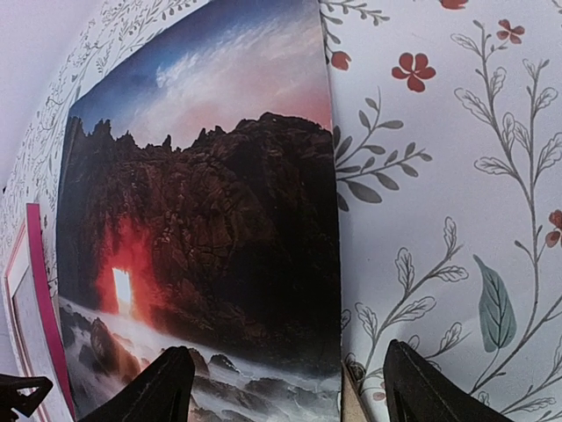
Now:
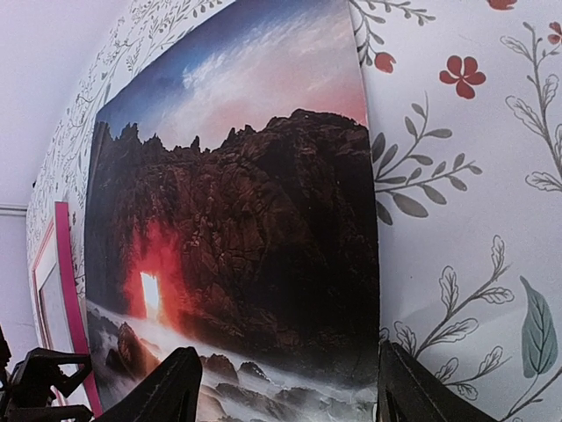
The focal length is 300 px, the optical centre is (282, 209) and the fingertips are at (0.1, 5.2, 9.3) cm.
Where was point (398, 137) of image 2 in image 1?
[352, 129]
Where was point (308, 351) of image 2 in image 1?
[275, 342]
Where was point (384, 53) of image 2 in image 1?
[340, 52]
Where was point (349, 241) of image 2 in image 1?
[313, 239]
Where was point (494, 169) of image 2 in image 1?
[444, 156]
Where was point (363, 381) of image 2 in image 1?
[327, 370]
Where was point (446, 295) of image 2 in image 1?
[403, 276]
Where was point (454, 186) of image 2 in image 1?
[406, 173]
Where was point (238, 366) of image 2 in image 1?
[208, 358]
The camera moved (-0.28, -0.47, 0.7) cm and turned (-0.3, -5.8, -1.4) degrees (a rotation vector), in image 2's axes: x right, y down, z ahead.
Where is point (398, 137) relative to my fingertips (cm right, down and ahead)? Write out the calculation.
Same point in image 1: (352, 129)
Lens distortion: too large to triangulate
Depth by eye: about 9.9 cm
Right of the camera: about 4.1 cm
Down from the camera: about -2.6 cm
Offset = (right, down, depth) - fingertips = (4.1, -2.6, 9.9) - (0.1, 5.2, 9.3) = (4.0, -7.8, 0.6) cm
Would the fingertips close on that exact spot? no
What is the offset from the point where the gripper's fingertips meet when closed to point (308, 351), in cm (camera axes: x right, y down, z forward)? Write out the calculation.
Same point in image 1: (275, 342)
Lens distortion: too large to triangulate
Depth by eye: about 11.1 cm
Right of the camera: about 1.0 cm
Down from the camera: about 5.7 cm
Offset = (right, down, depth) - fingertips = (1.0, 5.7, 11.1) - (0.1, 5.2, 9.3) = (0.9, 0.5, 1.8) cm
Would the fingertips close on that exact spot? maybe
